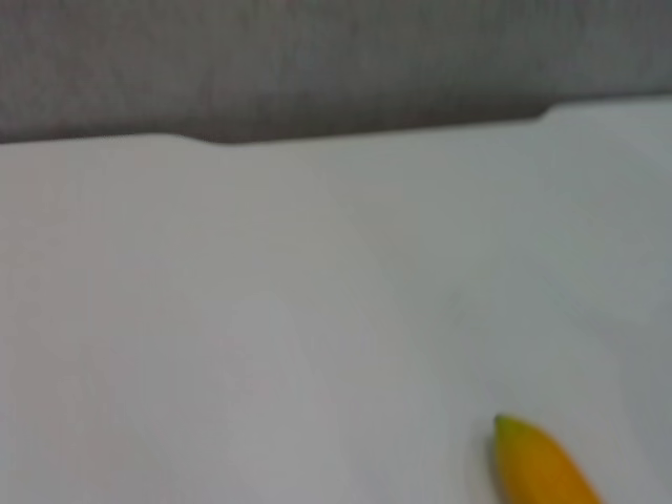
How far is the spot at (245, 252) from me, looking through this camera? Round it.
That's 39 centimeters.
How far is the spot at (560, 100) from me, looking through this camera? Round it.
That's 52 centimeters.
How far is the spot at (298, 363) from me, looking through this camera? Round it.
That's 34 centimeters.
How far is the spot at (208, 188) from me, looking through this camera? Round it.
That's 43 centimeters.
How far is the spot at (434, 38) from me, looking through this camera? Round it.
That's 45 centimeters.
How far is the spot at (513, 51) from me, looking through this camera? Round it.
That's 47 centimeters.
